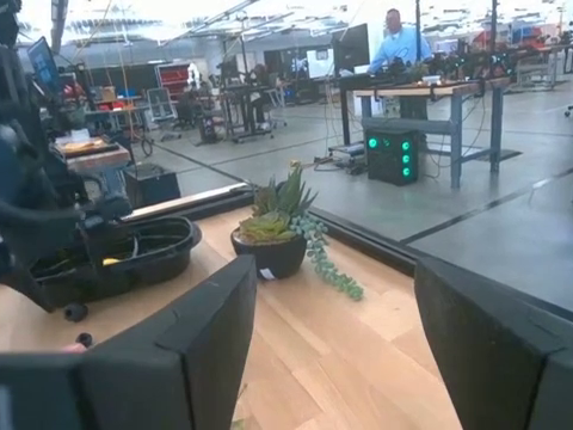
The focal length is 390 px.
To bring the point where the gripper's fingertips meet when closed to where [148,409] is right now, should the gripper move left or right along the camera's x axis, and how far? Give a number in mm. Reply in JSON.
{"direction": "left", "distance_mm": 32}

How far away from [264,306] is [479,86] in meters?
2.71

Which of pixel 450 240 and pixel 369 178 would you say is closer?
pixel 450 240

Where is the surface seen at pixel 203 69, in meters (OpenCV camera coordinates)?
(-0.947, -1.660, 4.473)

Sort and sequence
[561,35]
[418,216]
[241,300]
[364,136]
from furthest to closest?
[561,35] > [364,136] > [418,216] > [241,300]

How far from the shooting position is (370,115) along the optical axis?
11.549 ft

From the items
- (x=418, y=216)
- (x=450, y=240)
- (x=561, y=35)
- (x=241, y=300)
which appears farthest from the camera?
(x=561, y=35)

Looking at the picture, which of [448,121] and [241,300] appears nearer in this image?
[241,300]

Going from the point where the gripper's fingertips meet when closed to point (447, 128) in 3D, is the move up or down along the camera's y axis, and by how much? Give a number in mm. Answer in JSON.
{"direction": "up", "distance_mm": 674}

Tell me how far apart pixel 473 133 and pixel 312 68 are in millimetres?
2067

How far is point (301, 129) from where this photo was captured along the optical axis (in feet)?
15.21

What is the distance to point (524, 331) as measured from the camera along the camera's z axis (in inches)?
2.46

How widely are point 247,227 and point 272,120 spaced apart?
4337 millimetres

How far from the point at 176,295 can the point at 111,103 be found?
14.253 ft

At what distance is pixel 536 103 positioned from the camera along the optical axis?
14.563 feet

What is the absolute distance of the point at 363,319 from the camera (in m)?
0.40

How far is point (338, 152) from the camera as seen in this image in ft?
12.01

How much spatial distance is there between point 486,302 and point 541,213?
9.280 ft

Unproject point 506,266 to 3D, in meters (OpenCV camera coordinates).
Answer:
(1.096, 0.259, 1.878)

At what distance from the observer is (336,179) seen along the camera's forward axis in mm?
3649

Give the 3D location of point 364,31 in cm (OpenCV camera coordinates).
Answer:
(62.9, -147.3, 308.0)

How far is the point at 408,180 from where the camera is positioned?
3.17 metres

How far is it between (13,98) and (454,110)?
294.9 cm

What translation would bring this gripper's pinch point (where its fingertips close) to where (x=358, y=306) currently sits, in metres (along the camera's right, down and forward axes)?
(0.065, 0.083, 0.320)

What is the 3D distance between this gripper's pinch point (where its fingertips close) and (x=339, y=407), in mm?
231

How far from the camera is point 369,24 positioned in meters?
3.02

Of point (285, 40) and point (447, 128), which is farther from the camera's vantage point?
point (285, 40)
